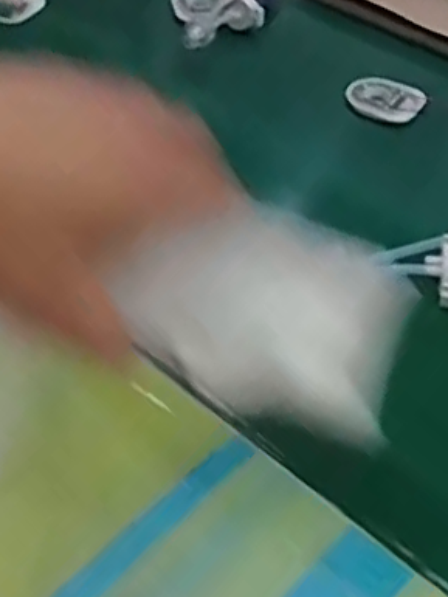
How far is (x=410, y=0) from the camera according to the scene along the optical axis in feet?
2.539

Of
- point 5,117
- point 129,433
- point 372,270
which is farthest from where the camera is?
point 129,433

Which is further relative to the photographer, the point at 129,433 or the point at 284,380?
the point at 129,433

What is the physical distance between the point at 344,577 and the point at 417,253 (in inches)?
8.37

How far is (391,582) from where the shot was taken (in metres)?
0.372

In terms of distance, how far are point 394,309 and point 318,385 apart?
0.135 ft

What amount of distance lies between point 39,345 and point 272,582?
0.140 metres

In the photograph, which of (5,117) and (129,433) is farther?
(129,433)

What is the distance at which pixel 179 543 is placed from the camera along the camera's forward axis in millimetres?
387

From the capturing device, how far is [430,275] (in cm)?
51.2

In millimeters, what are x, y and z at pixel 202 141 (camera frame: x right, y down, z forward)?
(-8, -60, 333)

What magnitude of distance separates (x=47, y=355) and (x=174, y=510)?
10.4 centimetres

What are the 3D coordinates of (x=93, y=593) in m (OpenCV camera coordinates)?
(-0.052, 0.117, 0.373)

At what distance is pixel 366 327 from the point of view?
325 millimetres

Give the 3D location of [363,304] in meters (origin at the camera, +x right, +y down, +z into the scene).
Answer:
(0.052, 0.002, 0.326)

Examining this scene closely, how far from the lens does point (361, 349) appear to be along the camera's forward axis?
0.324 m

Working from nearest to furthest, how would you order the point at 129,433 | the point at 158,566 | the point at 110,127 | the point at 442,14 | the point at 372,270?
the point at 110,127, the point at 372,270, the point at 158,566, the point at 129,433, the point at 442,14

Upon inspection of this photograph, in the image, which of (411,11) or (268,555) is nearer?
(268,555)

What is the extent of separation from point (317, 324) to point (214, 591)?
12.5cm

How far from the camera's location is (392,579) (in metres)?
0.373

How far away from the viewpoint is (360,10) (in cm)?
77.9

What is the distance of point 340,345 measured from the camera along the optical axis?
1.057 feet
